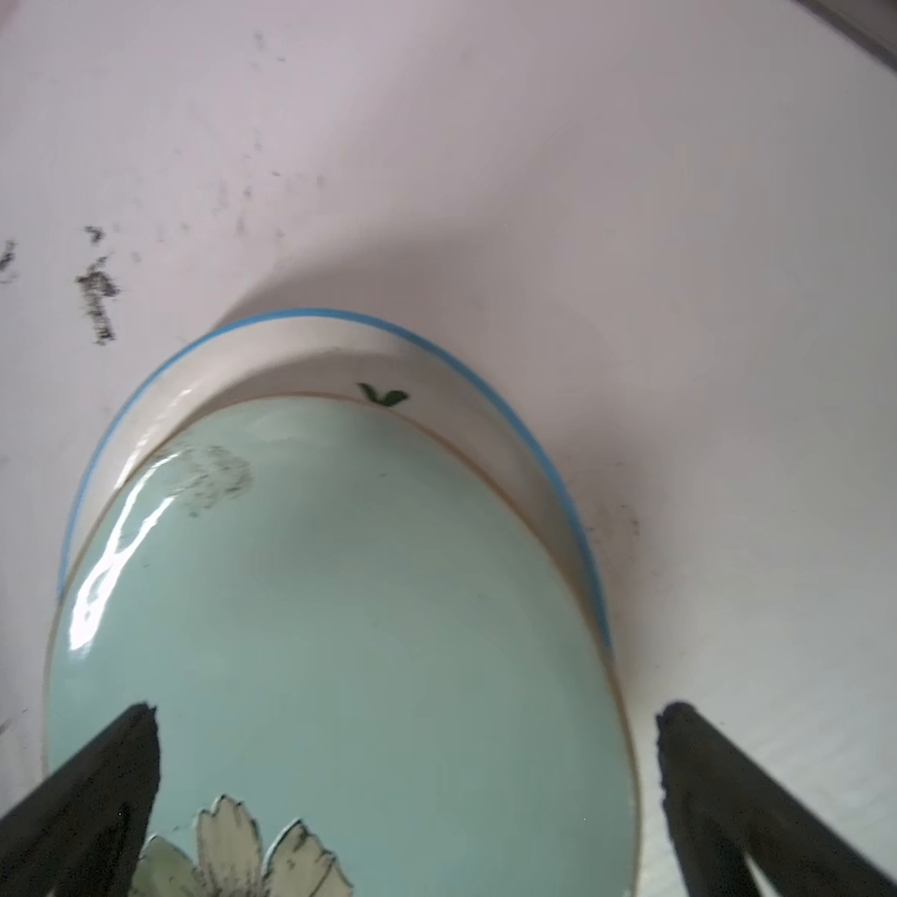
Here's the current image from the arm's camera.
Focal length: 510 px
Tell me how to nudge the arm so it's aiming right at the white plate @ (315,350). -> The move is 31 millimetres to the left and 35 millimetres up.
After going 200 millimetres forward, am I still short of the white plate @ (315,350)? -> No.
